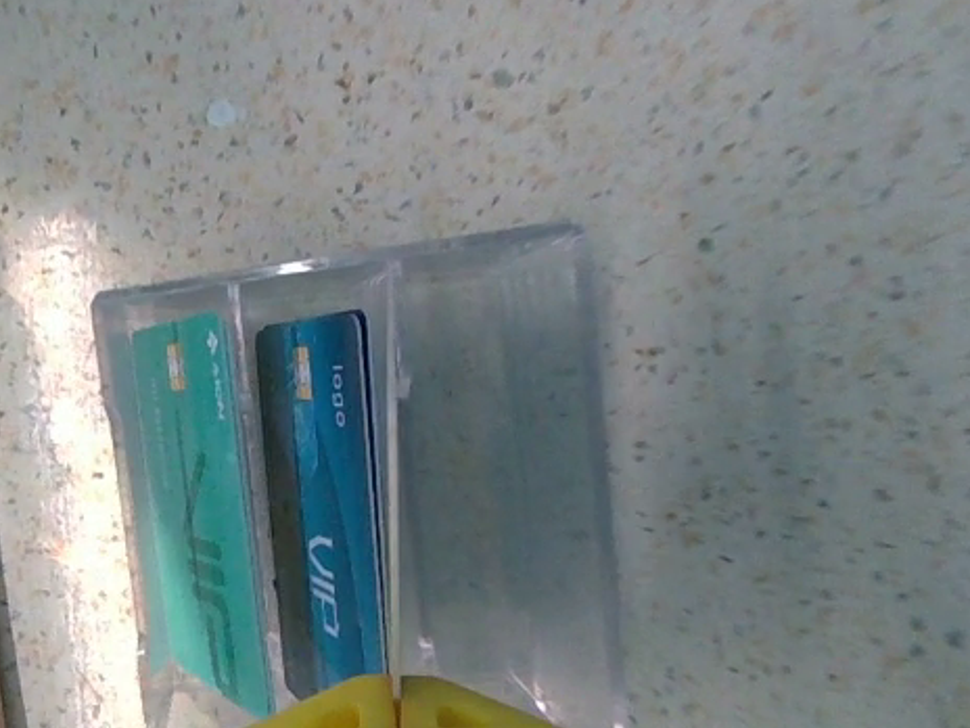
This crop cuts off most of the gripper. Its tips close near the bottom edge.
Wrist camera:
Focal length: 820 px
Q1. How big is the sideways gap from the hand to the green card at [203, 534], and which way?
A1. 43 millimetres to the left

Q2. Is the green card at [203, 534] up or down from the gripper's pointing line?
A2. down

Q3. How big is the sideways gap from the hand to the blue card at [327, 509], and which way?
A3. 14 millimetres to the left

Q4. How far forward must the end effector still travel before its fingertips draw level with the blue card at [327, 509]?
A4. 74 millimetres

